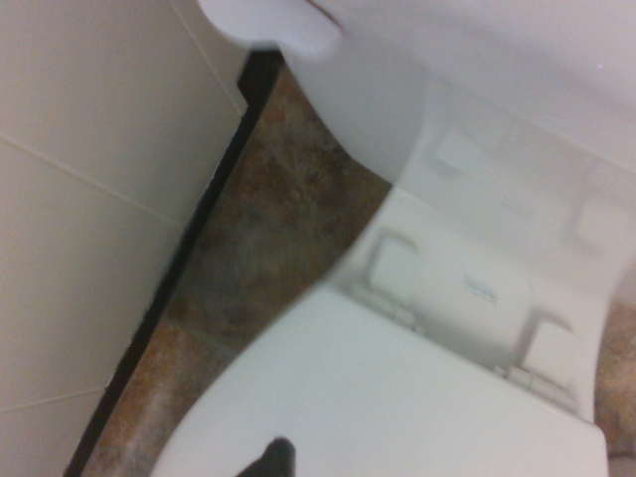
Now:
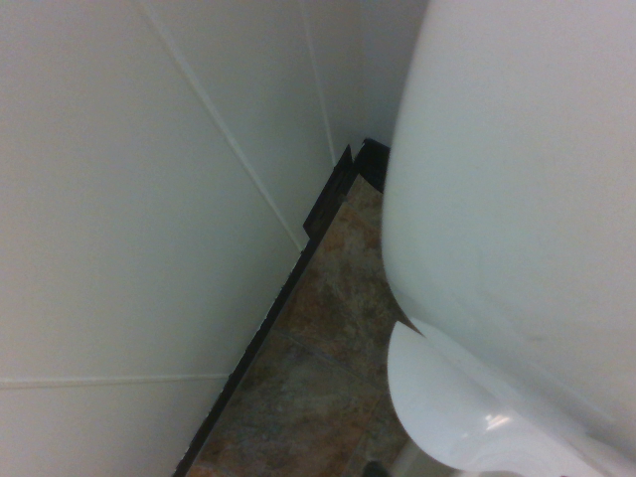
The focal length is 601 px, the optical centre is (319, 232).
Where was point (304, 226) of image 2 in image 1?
[239, 85]
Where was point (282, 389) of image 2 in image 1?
[237, 250]
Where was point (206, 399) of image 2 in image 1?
[163, 246]
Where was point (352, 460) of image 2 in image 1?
hidden
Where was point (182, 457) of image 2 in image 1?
[148, 305]
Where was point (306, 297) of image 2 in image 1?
[253, 168]
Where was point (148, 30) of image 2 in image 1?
out of view
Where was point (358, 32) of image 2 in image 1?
out of view
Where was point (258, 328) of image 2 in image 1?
[208, 188]
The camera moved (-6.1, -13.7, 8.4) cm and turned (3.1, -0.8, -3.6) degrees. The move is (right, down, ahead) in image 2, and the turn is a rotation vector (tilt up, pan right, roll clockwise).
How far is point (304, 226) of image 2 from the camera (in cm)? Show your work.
In image 1: (239, 85)
Lens distortion: small
Without the rotation = (239, 85) rotated by (-3.1, 0.8, 3.6) degrees = (257, 115)
Shift in y = 115 - 226 = -111 px
Pixels from centre = 115 - 232 = -117 px
Depth = (focal length * move down - pixels from centre * move ahead) / shift = (601 * (-13.7) - (-117) * 8.4) / (-111) = (-8233.7 - (-982.8)) / (-111) = -7250.9 / (-111) = 65.3 cm
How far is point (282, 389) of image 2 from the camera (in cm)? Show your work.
In image 1: (237, 250)
Lens distortion: small
Without the rotation = (237, 250) rotated by (-3.1, 0.8, 3.6) degrees = (243, 278)
Shift in y = 278 - 389 = -111 px
Pixels from centre = 278 - 232 = 46 px
Depth = (focal length * move down - pixels from centre * move ahead) / shift = (601 * (-13.7) - 46 * 8.4) / (-111) = (-8233.7 - 386.4) / (-111) = -8620.1 / (-111) = 77.7 cm
